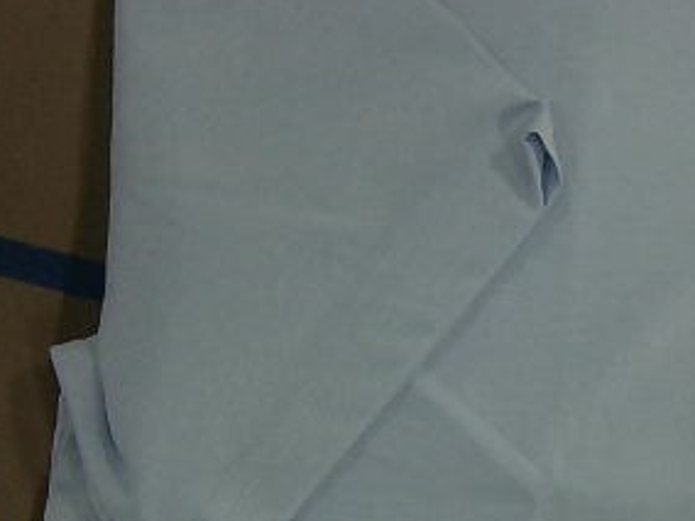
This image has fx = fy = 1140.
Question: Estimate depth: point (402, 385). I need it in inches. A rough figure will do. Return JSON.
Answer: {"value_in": 13}

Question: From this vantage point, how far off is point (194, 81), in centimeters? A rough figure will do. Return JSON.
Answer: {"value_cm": 33}

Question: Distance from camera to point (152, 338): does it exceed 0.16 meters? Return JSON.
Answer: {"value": true}

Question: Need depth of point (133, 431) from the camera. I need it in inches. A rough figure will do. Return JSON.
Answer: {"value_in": 12}

